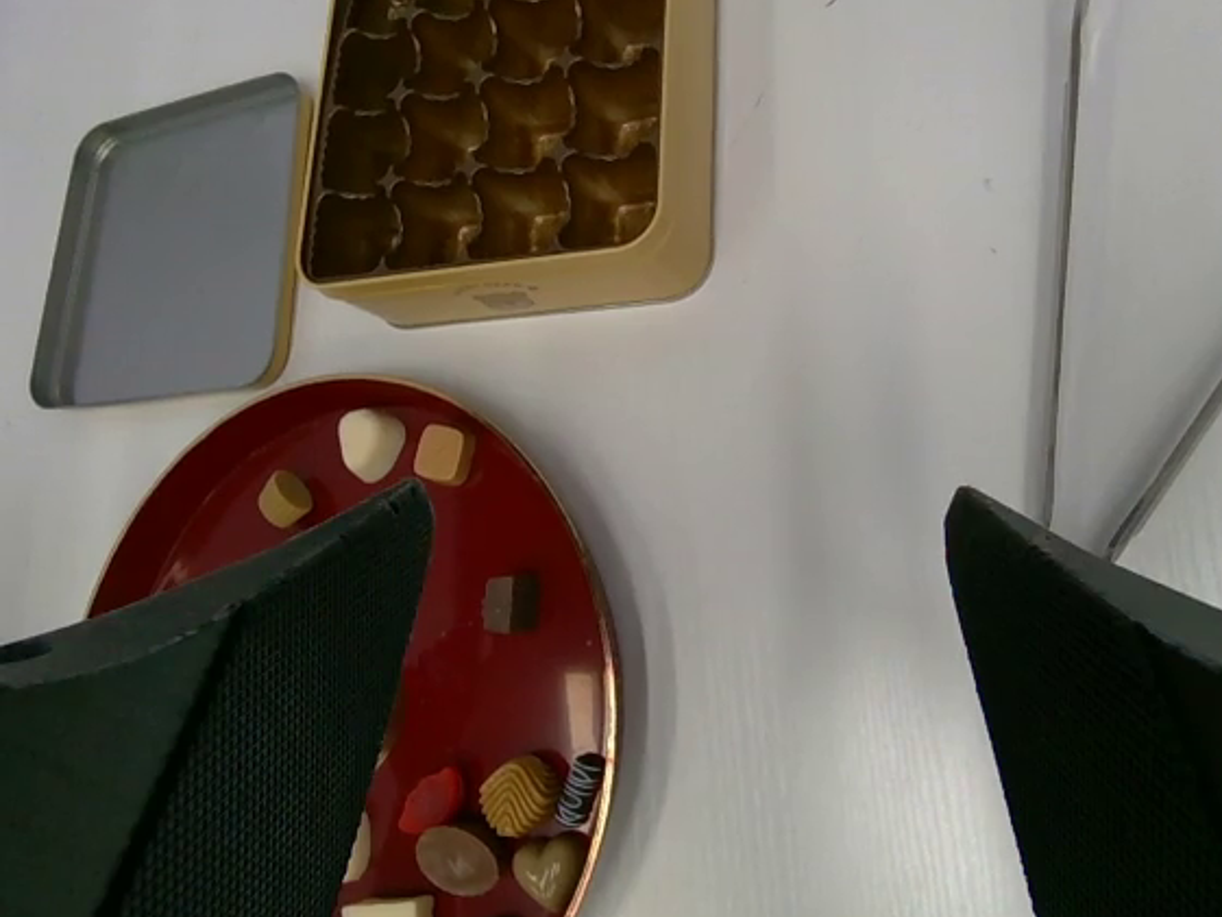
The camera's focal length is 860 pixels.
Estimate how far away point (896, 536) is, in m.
0.32
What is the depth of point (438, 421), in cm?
39.5
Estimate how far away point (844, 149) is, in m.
0.36
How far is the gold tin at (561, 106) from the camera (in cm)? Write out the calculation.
Actual size: about 18.7 cm
Opposite edges: (319, 106), (713, 106)
Size in pixels = 713 - 319 = 394 px
Depth = focal length * actual size / size in pixels = 860 * 18.7 / 394 = 40.8 cm
